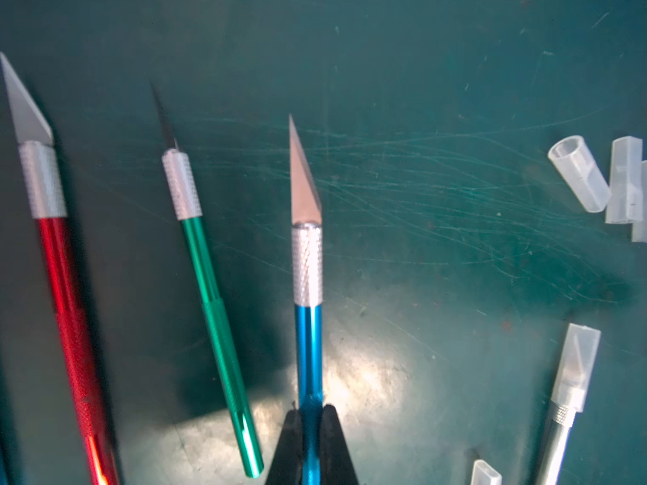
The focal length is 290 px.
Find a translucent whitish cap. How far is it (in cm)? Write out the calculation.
Pixel: (579, 354)
Edges: (565, 406), (585, 326)
Size in pixels = sqrt((585 - 565)**2 + (406 - 326)**2) = 82 px
Actual size ~ 3.9 cm
Distance from the camera = focal length * actual size / size in pixels = 290 * 3.9 / 82 = 13.8 cm
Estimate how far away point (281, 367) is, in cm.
11.2
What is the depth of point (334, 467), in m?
0.07
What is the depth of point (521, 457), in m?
0.15
